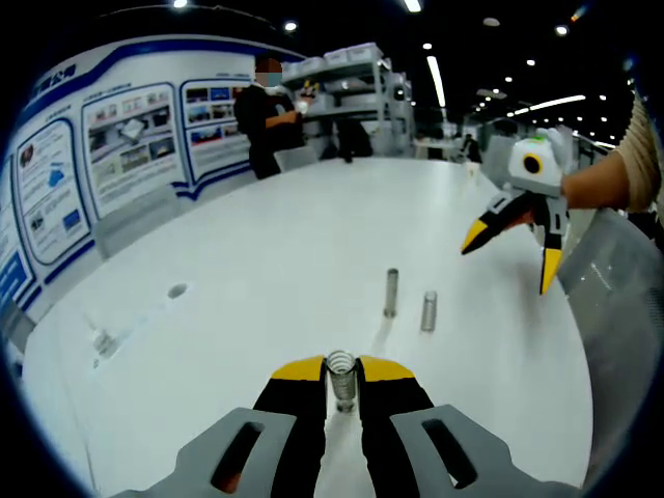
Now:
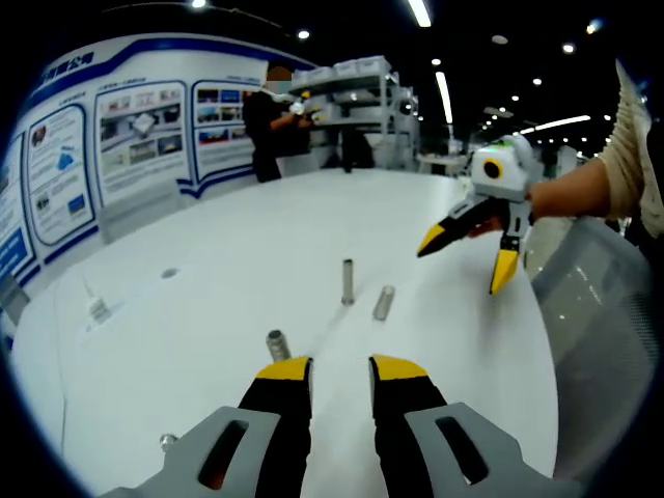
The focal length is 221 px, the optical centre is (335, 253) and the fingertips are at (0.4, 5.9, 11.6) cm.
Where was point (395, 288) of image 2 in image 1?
[437, 293]
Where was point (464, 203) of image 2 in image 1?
[502, 197]
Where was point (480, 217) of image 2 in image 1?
[518, 211]
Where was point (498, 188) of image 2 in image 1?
[536, 183]
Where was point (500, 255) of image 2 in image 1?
[547, 254]
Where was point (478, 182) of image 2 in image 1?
[517, 176]
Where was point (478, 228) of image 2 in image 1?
[513, 224]
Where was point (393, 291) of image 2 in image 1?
[435, 296]
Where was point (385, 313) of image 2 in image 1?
[432, 323]
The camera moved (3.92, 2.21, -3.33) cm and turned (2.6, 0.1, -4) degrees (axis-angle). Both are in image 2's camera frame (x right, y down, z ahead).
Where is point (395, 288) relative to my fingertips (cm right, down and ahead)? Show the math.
Same point in image 1: (437, 293)
Lens distortion: too large to triangulate
Estimated depth ~ 28.8 cm
Right of the camera ~ 8.1 cm
Down from the camera ~ 4.7 cm
From the fingertips = (right, down, depth) - fingertips = (8.1, 4.7, 28.8) - (0.4, 5.9, 11.6) = (7.7, -1.2, 17.2) cm
Would closing now pinch that exact spot? no
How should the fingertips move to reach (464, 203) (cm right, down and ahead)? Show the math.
Same point in image 1: (502, 197)
Lens distortion: too large to triangulate
Estimated depth ~ 25.8 cm
Right of the camera ~ 17.5 cm
Down from the camera ~ -6.8 cm
From the fingertips = (right, down, depth) - fingertips = (17.5, -6.8, 25.8) - (0.4, 5.9, 11.6) = (17.1, -12.7, 14.2) cm
Would closing now pinch that exact spot? no
